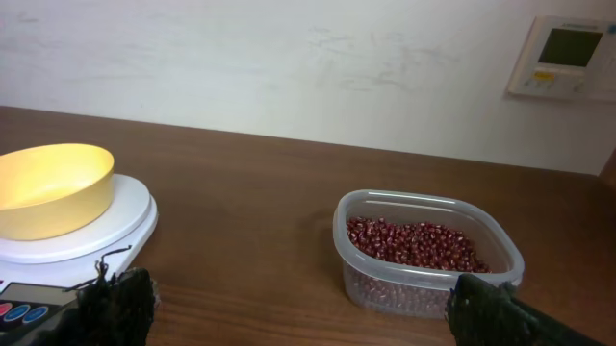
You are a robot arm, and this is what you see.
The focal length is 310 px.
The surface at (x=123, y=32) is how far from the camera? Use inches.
21.9
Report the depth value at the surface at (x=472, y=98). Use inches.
22.5
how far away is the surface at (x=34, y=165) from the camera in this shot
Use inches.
13.0
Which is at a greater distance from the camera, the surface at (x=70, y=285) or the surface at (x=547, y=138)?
surface at (x=547, y=138)
